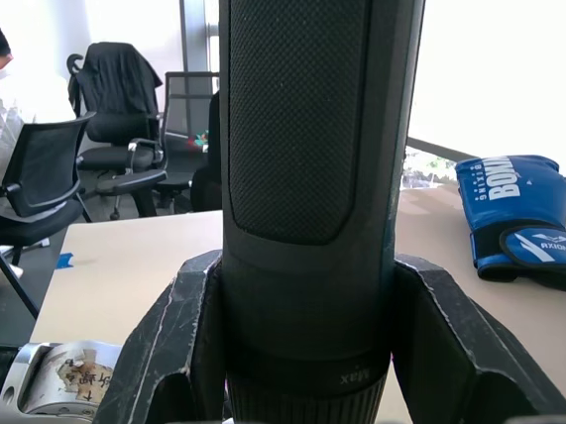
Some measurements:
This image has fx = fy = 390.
Query: Give me the range from the camera to the point at (462, 255). Tell me briefly.
Result: 55 cm from the camera.
Query: If I'm looking through this camera, how far away is the barrel at (305, 181)? Tell me briefly.
Result: Roughly 6 cm from the viewpoint.
Query: Please report the distance between the lens and the point at (249, 170). Tell me briefly.
Result: Looks like 7 cm.
Query: Identify the one closer to the camera: the point at (341, 392) or the point at (1, 386). Answer in a sentence.
Result: The closer one is the point at (341, 392).
Query: Find the distance between the point at (289, 165) and the camera. Tell me briefly.
Result: Maybe 6 cm.
Query: distance the barrel at (305, 181) and the point at (1, 386)
Tell me briefly.
Result: Roughly 22 cm in a straight line.
Query: distance from camera to the point at (293, 149)? Tell me briefly.
Result: 6 cm from the camera.
Query: Give me the depth of the point at (370, 149). Answer in a sentence.
Result: The point at (370, 149) sits about 6 cm away.
